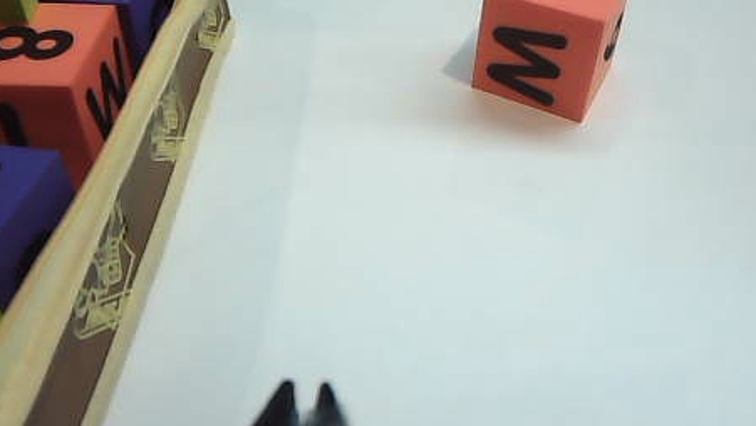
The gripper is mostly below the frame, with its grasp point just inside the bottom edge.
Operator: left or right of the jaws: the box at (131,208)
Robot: left
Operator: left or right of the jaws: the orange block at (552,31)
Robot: right
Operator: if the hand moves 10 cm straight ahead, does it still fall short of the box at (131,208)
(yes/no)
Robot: yes
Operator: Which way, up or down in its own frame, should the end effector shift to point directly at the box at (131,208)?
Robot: down
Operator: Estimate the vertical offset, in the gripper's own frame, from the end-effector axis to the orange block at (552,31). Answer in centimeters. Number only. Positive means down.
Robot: 4.2
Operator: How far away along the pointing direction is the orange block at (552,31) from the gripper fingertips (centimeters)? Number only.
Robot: 21.8
